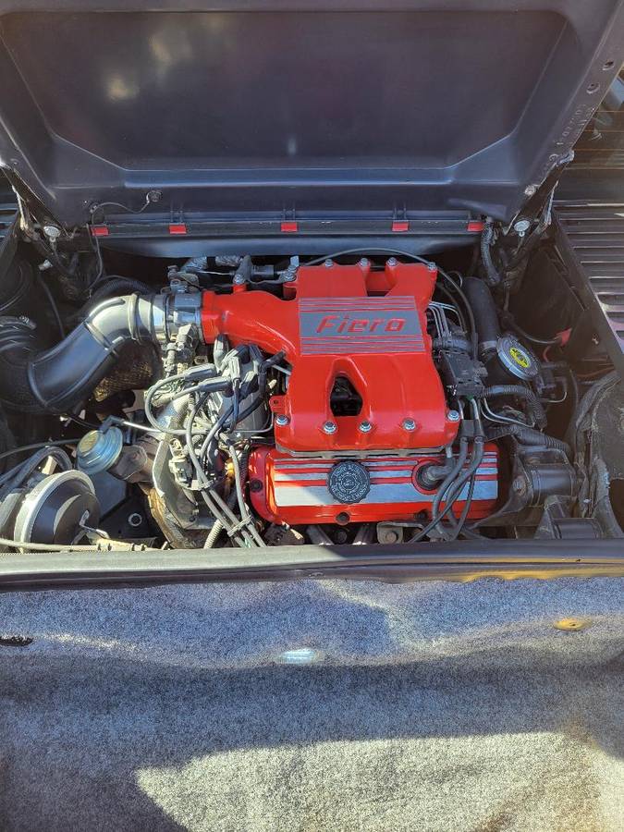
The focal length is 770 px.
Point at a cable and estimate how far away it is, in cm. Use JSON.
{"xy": [418, 260], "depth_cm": 131.4}
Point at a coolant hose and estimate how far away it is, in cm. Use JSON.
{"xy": [483, 314], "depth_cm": 131.6}
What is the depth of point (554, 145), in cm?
110.3
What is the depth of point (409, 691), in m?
1.236
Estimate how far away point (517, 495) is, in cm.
120.4
